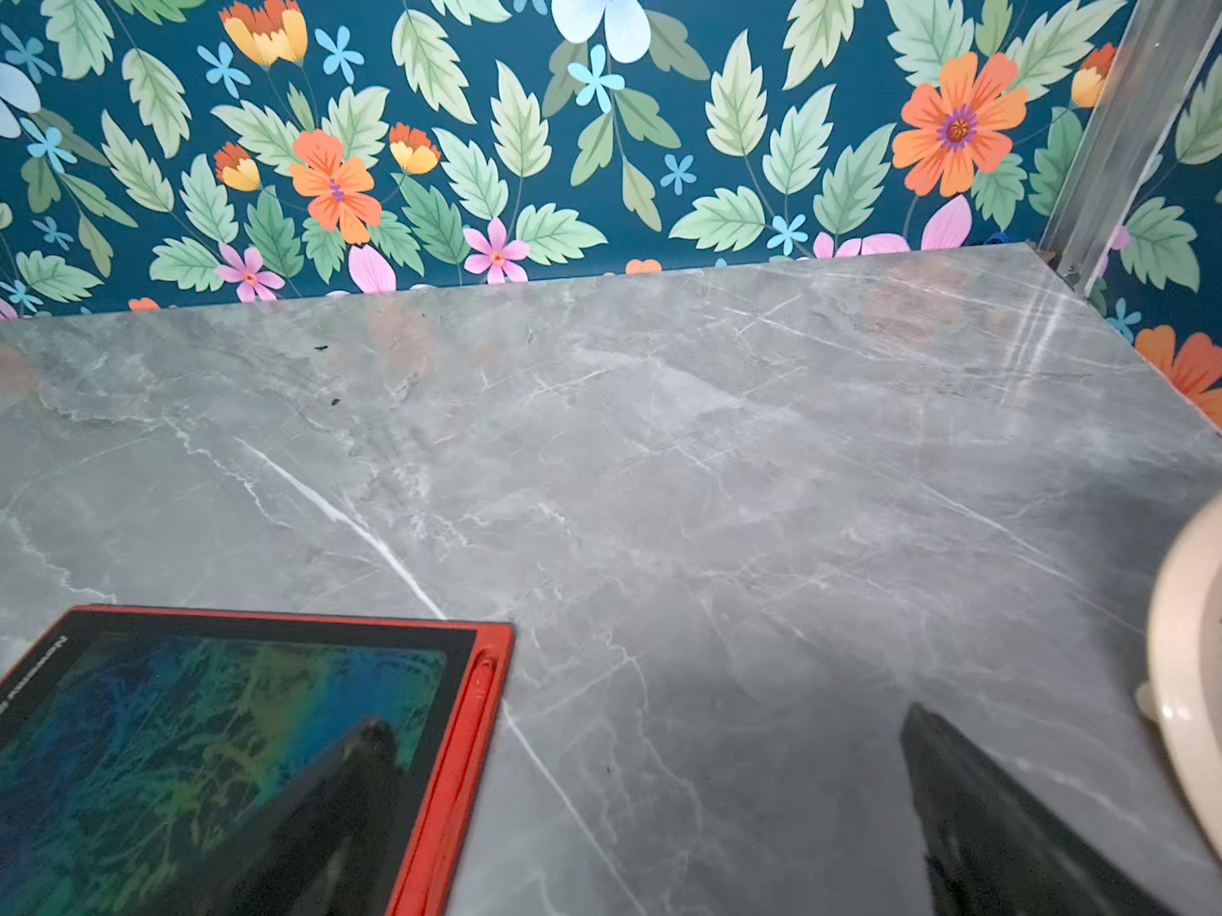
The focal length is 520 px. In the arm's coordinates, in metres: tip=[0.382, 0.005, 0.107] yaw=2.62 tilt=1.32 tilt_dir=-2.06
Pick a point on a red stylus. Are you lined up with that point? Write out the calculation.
Red stylus: pixel (481, 704)
Spot straight below the gripper: (654, 891)
Offset right in the image ≈ -0.065 m
Offset up in the image ≈ 0.055 m
Image right, in the arm's axes = (cos(yaw), sin(yaw)) = (cos(2.62), sin(2.62)) = (-0.867, 0.498)
Image up, in the arm's axes = (-sin(yaw), cos(yaw)) = (-0.498, -0.867)
Move = offset right · image right + offset up · image up = -0.065 · (-0.867, 0.498) + 0.055 · (-0.498, -0.867) = (0.029, -0.080) m
New position = tip + move = (0.382, 0.005) + (0.029, -0.080) = (0.411, -0.075) m
Distance to move = √(0.029² + (-0.080)²) = 0.085 m
Lined up (within 0.02 m)? 0.085 ≥ 0.02, so no
